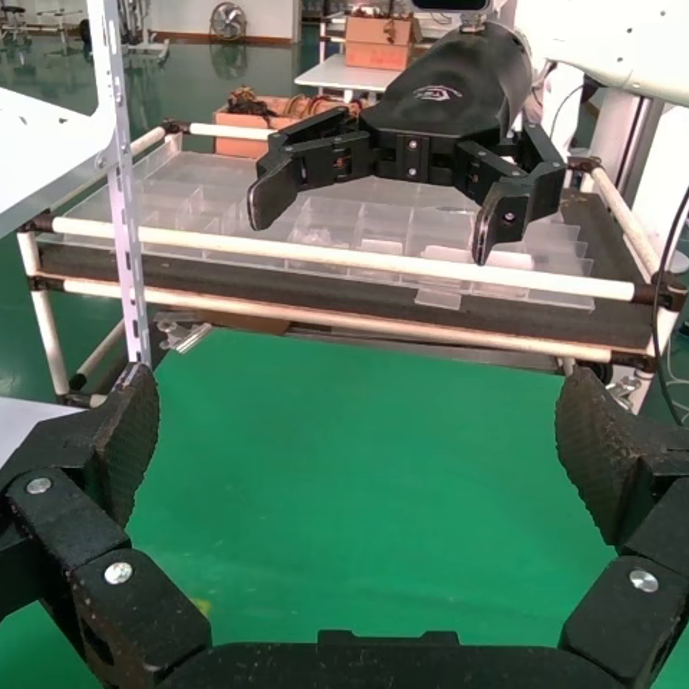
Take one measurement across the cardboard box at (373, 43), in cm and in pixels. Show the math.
Actual span ≈ 38.3 cm
Edges: (346, 43), (414, 43)
Span in the image = 414 − 346 = 68 px
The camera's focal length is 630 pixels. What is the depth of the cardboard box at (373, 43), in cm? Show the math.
Depth = focal length × actual span ÷ span in the image = 630 × 38.3 ÷ 68 = 354.8 cm
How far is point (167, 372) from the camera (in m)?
0.777
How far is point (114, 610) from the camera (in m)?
0.079
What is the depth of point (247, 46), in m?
5.449
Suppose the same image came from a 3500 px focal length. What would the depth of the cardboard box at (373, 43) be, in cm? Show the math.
Depth = focal length × actual span ÷ span in the image = 3500 × 38.3 ÷ 68 = 1971.3 cm
